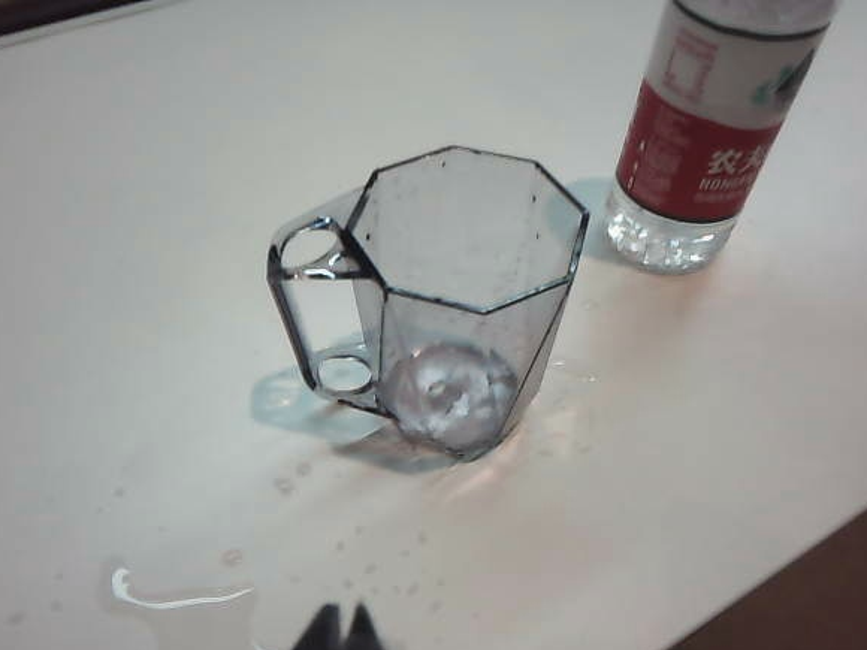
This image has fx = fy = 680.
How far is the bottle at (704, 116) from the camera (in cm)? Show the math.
Real size: about 6.4 cm
Edges: (639, 86), (770, 148)
Size in pixels = sqrt((770 - 639)^2 + (148 - 86)^2) = 145 px
Depth = focal length * real size / size in pixels = 680 * 6.4 / 145 = 30.0 cm
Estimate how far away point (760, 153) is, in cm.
30.3
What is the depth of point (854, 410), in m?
0.30
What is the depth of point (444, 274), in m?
0.29
